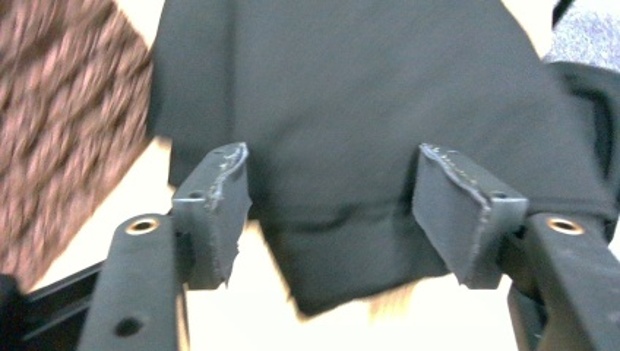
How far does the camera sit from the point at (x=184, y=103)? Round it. 14 cm.
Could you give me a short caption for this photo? A robot gripper hovers over dark fabric on a pale surface.
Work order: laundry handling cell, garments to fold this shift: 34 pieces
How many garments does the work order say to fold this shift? 34 pieces
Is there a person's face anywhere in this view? No, there isn't.
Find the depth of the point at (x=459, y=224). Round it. 8 cm.
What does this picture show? Two dark gripper fingers with worn edges reach over a piece of dark fabric lying on a pale surface, with a brown textured material at the upper left.
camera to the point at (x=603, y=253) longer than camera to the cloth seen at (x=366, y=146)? No.
